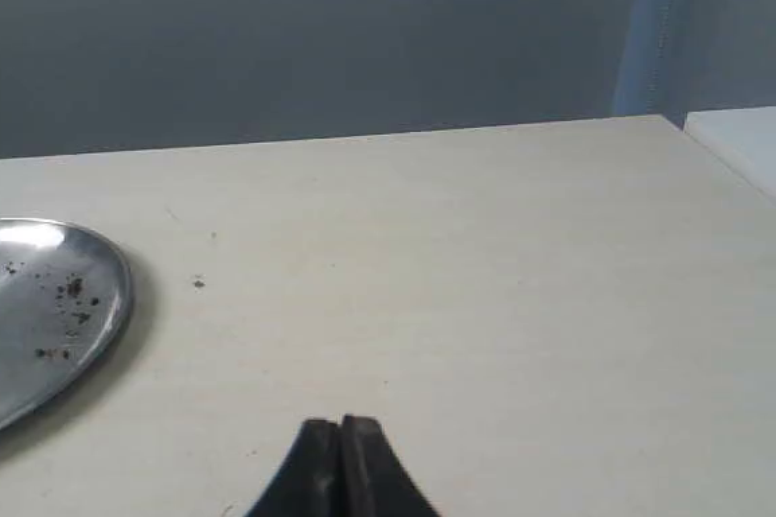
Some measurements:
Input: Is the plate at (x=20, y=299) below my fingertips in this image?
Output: No.
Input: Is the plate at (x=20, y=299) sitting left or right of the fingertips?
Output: The plate at (x=20, y=299)? left.
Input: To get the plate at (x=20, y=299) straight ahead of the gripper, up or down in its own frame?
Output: It's down in the gripper's frame.
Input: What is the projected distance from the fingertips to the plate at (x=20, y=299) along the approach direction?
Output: 32.4 cm from the fingertips.
